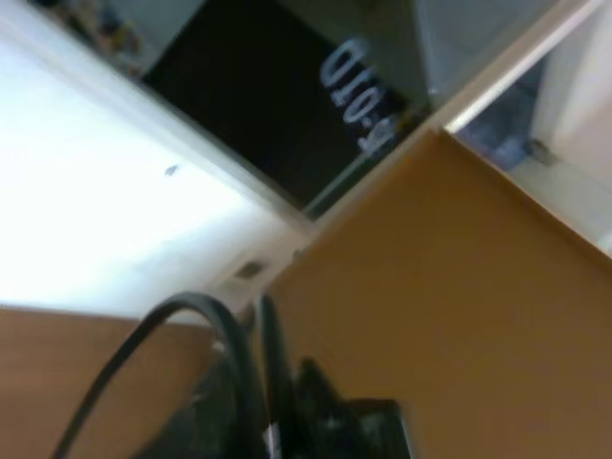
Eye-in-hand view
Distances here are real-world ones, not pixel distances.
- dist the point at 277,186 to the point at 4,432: 69 cm
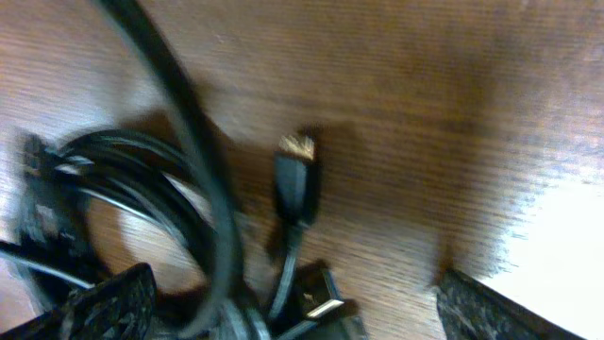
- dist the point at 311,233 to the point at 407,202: 3 cm
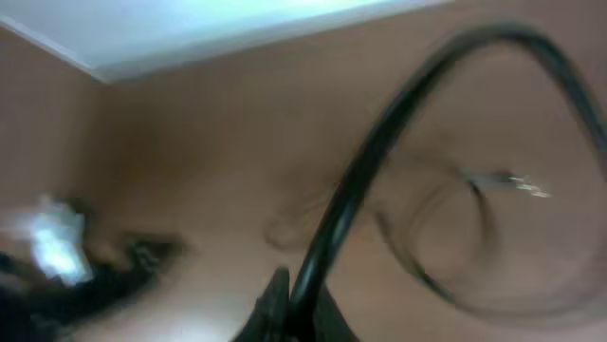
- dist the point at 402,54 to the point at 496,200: 27 cm
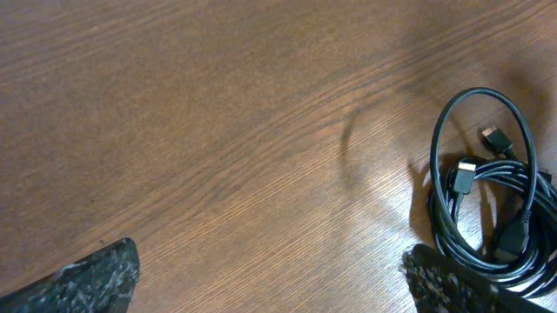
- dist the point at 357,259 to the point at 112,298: 21 cm
